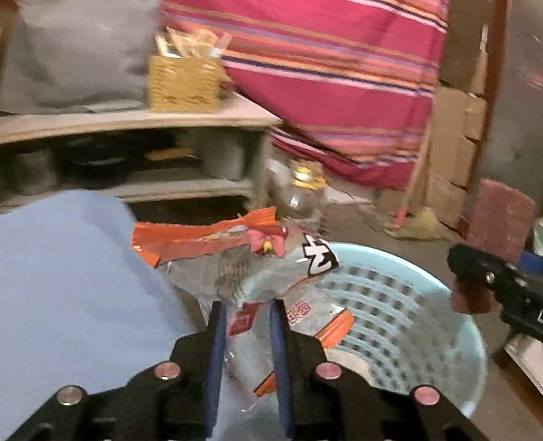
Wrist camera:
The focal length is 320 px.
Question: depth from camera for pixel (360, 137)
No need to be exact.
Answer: 132 cm

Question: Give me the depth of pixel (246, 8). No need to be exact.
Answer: 89 cm

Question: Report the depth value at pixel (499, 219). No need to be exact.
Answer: 16 cm

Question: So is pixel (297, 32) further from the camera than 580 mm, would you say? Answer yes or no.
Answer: yes

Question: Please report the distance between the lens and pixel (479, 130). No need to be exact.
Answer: 135 cm

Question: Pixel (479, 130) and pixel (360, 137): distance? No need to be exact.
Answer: 68 cm

